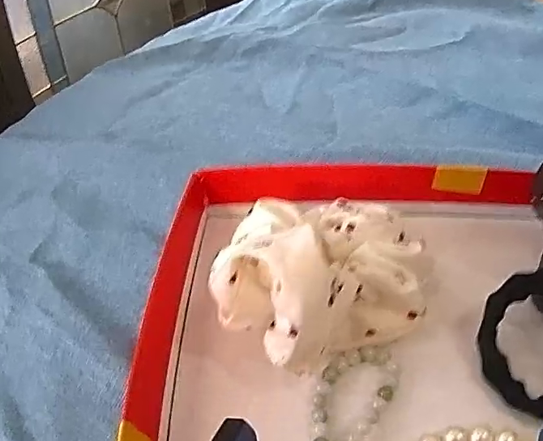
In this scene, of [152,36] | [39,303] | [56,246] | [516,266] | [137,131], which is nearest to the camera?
[516,266]

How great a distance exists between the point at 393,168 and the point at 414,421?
0.388 ft

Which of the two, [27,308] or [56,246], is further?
[56,246]

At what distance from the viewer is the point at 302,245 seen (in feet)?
0.49

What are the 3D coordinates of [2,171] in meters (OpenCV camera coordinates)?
(-0.201, -0.043, 0.330)

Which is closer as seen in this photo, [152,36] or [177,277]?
[177,277]

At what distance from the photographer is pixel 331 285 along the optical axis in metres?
0.15

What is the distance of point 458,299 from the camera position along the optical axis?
19.5 centimetres

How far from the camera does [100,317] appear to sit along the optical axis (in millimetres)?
215

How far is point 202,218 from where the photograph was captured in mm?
241

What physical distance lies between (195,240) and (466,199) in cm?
13.1

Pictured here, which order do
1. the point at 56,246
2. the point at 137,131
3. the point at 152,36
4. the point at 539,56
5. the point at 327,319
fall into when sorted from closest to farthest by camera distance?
the point at 327,319, the point at 56,246, the point at 137,131, the point at 539,56, the point at 152,36

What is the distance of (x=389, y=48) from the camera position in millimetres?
395

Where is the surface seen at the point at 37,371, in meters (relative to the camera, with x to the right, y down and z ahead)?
(-0.107, 0.060, 0.197)

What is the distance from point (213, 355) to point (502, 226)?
5.82 inches

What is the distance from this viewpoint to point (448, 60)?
379 mm

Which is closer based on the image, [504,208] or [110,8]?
[504,208]

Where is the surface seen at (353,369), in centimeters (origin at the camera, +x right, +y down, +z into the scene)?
(3.0, 5.5, 17.7)

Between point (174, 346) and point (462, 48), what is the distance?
1.126ft

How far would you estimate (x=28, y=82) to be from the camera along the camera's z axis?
2.253ft

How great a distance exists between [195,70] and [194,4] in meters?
0.56

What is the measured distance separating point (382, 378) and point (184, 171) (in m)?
0.17

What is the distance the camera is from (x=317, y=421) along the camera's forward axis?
0.529ft
